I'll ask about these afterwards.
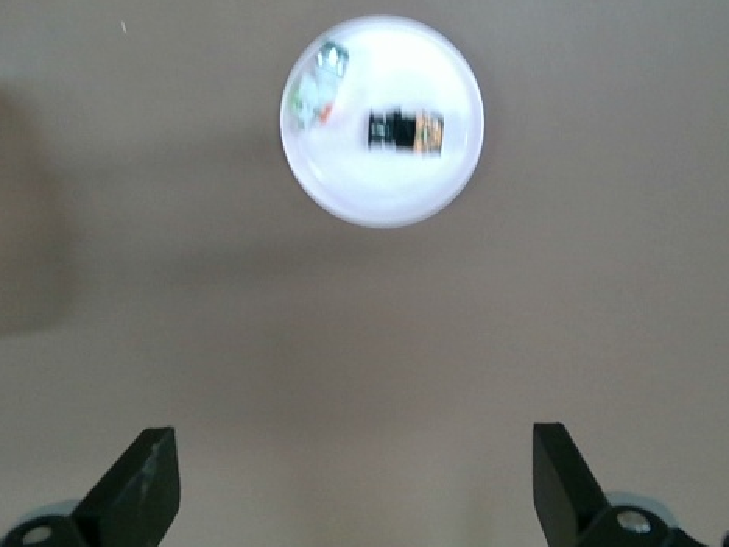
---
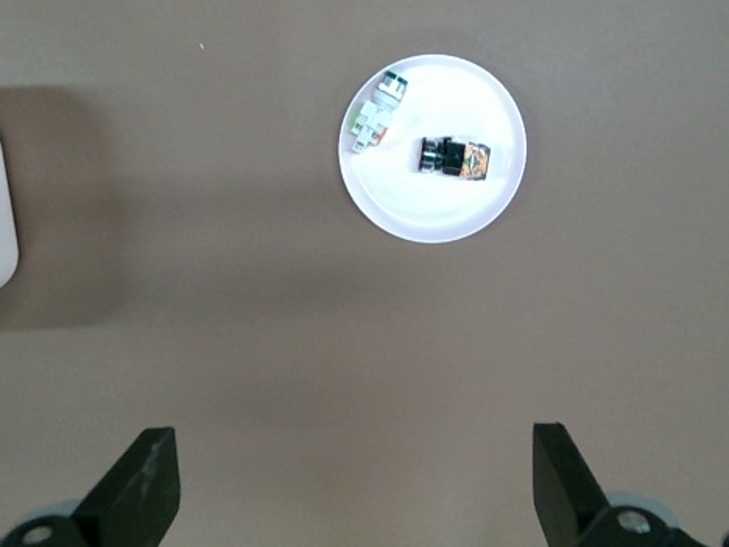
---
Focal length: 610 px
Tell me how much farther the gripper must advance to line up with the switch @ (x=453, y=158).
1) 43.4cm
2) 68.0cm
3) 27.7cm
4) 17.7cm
1)
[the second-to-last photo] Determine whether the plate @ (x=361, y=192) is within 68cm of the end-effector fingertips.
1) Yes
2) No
1)
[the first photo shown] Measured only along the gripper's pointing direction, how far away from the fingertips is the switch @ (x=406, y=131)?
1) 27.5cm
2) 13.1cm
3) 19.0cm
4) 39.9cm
4)
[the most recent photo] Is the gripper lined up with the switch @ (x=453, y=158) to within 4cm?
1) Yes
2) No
2)
